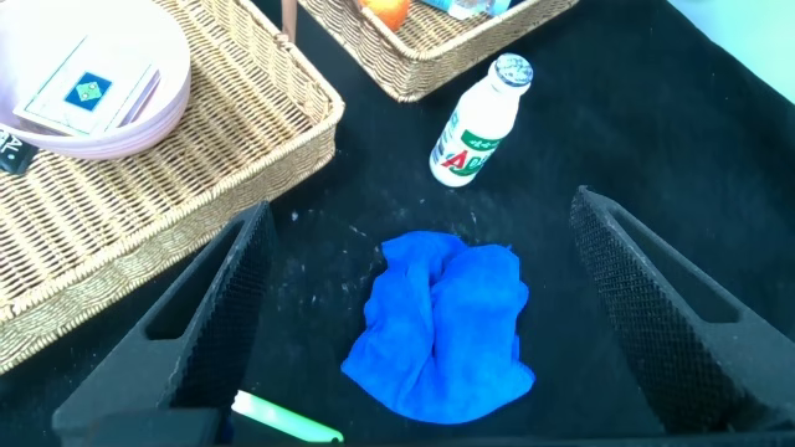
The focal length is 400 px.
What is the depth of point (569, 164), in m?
0.468
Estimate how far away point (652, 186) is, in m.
0.481
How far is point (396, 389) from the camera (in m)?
0.303
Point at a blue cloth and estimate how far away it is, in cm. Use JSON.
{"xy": [431, 361], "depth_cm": 30.5}
